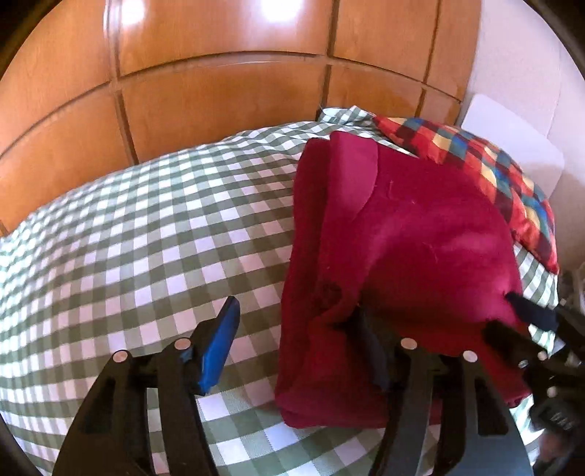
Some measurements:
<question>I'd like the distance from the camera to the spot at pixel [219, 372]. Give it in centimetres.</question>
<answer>7.7</answer>
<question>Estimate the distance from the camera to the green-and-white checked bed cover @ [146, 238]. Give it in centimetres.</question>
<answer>17.0</answer>
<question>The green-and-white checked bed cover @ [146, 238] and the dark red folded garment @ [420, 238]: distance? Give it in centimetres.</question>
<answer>21.2</answer>
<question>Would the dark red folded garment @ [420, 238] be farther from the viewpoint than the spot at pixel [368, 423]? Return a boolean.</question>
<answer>true</answer>
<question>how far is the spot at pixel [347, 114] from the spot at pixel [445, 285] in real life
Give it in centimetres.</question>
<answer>44.0</answer>
